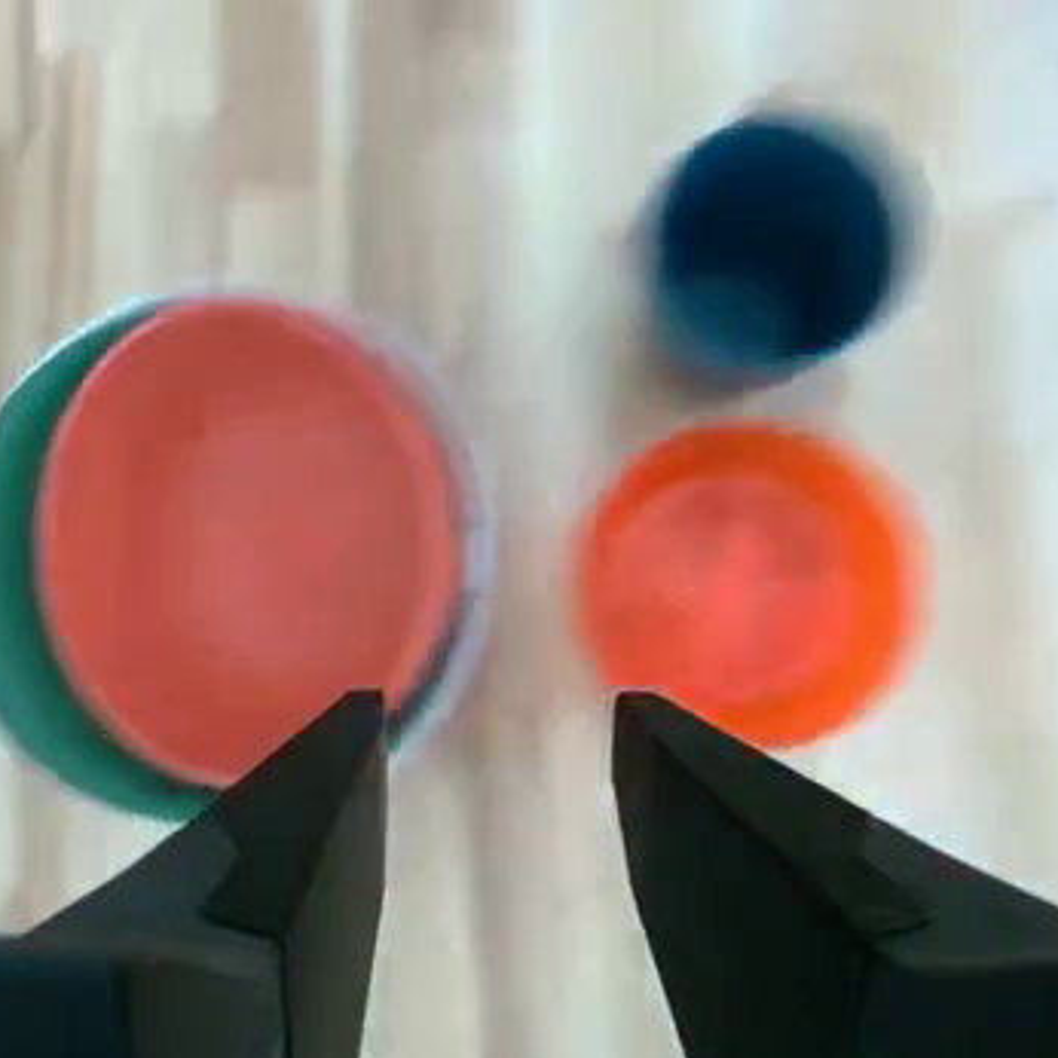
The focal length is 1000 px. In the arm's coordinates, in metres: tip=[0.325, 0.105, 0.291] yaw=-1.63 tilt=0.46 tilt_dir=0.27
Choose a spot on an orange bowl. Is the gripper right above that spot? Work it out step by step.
Orange bowl: pixel (750, 536)
Where the gripper would land: (548, 662)
Gap right in the picture ≈ 0.081 m
Gap up in the picture ≈ 0.051 m
Picture right, in the arm's axes = (cos(yaw), sin(yaw)) = (cos(-1.63), sin(-1.63)) = (-0.059, -0.998)
Picture up, in the arm's axes = (-sin(yaw), cos(yaw)) = (0.998, -0.059)
Move = gap right × picture right + gap up × picture up = 0.081 × (-0.059, -0.998) + 0.051 × (0.998, -0.059) = (0.046, -0.084) m
Goal = tip + move = (0.325, 0.105) + (0.046, -0.084) = (0.371, 0.021) m
Distance to move = √(0.046² + (-0.084)²) = 0.096 m
Lined up (within 0.02 m)? 0.096 ≥ 0.02, so no
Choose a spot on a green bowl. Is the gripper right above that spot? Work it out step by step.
Green bowl: pixel (56, 732)
Where the gripper would land: (548, 662)
Gap right in the picture ≈ -0.159 m
Gap up in the picture ≈ -0.021 m
Picture right, in the arm's axes = (cos(yaw), sin(yaw)) = (cos(-1.63), sin(-1.63)) = (-0.059, -0.998)
Picture up, in the arm's axes = (-sin(yaw), cos(yaw)) = (0.998, -0.059)
Move = gap right × picture right + gap up × picture up = -0.159 × (-0.059, -0.998) + (-0.021) × (0.998, -0.059) = (-0.012, 0.160) m
Goal = tip + move = (0.325, 0.105) + (-0.012, 0.160) = (0.313, 0.265) m
Distance to move = √((-0.012)² + 0.160²) = 0.160 m
Lined up (within 0.02 m)? 0.160 ≥ 0.02, so no
